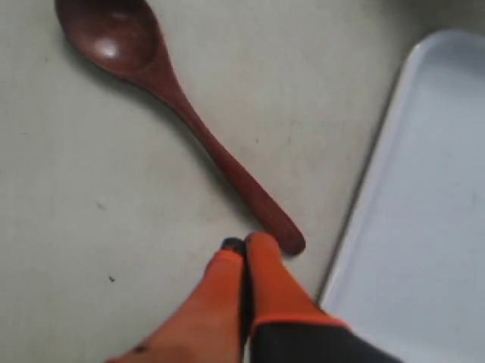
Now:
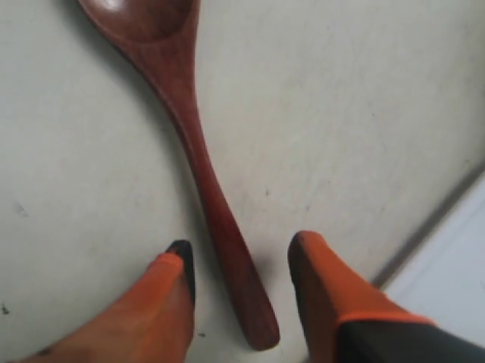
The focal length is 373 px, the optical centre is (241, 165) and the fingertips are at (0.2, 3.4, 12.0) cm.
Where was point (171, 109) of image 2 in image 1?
[170, 105]
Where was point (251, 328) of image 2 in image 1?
[280, 237]
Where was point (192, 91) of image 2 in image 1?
[178, 87]
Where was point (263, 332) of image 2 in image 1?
[289, 237]
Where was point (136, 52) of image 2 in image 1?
[136, 78]
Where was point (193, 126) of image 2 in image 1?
[187, 110]
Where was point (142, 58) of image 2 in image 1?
[141, 80]
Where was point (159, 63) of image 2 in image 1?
[152, 79]
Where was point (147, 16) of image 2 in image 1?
[133, 53]
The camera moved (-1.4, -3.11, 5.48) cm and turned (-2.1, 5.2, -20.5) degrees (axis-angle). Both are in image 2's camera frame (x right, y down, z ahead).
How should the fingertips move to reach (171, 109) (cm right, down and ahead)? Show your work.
In image 1: (170, 105)
Lens distortion: small
Corrected for the turn = (170, 105) rotated by (2.1, -5.2, 20.5) degrees = (163, 62)
Parallax in y = 62 - 109 = -47 px
Pixels from centre = 62 - 165 = -103 px
Depth = (focal length * move down - pixels from centre * move ahead) / parallax = (373 * (-3.11) - (-103) * 5.48) / (-47) = (-1160.03 - (-564.44)) / (-47) = -595.59 / (-47) = 12.7 cm
Right of the camera = (x - centre x) * depth / focal length = (171 - 241) * 12.7 / 373 = -2.4 cm
Down from the camera = (y - centre y) * depth / focal length = (109 - 165) * 12.7 / 373 = -1.9 cm
From the fingertips = (right, down, depth) - fingertips = (-2.4, -1.9, 12.7) - (0.2, 3.4, 12.0) = (-2.6, -5.3, 0.7) cm
Would closing now pinch that exact spot? no
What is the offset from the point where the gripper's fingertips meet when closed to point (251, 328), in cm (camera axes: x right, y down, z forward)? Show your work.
In image 1: (280, 237)
Lens distortion: small
Corrected for the turn = (280, 237) rotated by (2.1, -5.2, 20.5) degrees = (222, 226)
Parallax in y = 226 - 328 = -102 px
Pixels from centre = 226 - 165 = 61 px
Depth = (focal length * move down - pixels from centre * move ahead) / parallax = (373 * (-3.11) - 61 * 5.48) / (-102) = (-1160.03 - 334.28) / (-102) = -1494.31 / (-102) = 14.7 cm
Right of the camera = (x - centre x) * depth / focal length = (251 - 241) * 14.7 / 373 = 0.4 cm
Down from the camera = (y - centre y) * depth / focal length = (328 - 165) * 14.7 / 373 = 6.4 cm
From the fingertips = (right, down, depth) - fingertips = (0.4, 6.4, 14.7) - (0.2, 3.4, 12.0) = (0.2, 3.0, 2.7) cm
Would closing now pinch that exact spot? no
